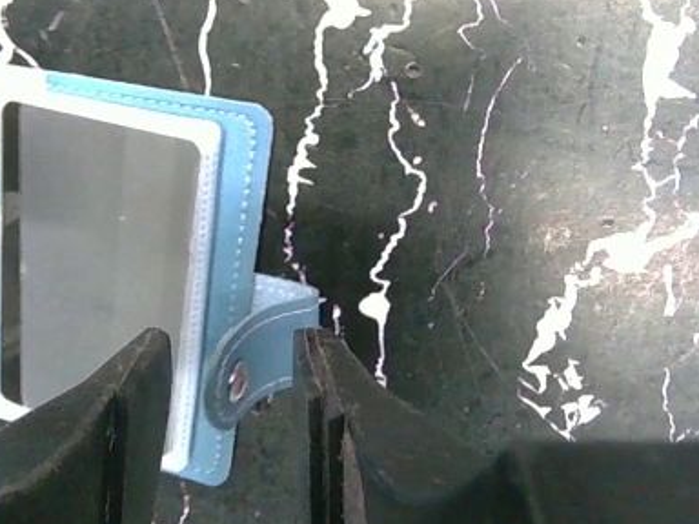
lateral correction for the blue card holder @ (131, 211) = Left 24mm
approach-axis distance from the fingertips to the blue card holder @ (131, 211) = 36mm
